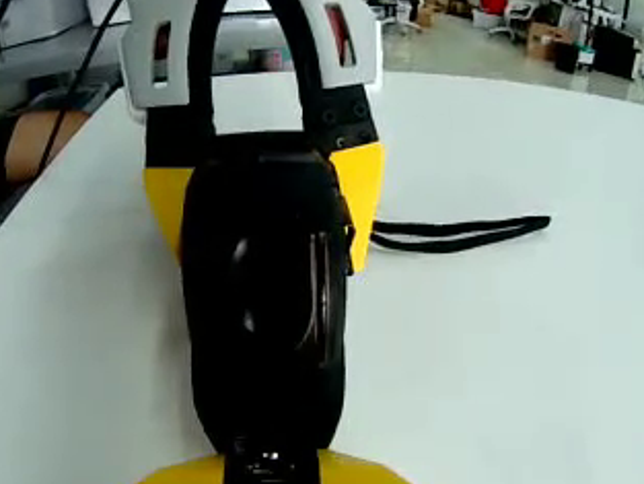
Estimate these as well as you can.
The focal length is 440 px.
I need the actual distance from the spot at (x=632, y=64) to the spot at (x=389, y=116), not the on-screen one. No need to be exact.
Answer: 486cm.
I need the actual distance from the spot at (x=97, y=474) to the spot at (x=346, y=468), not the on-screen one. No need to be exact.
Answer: 9cm.
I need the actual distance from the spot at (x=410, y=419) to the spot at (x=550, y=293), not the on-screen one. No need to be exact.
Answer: 11cm.
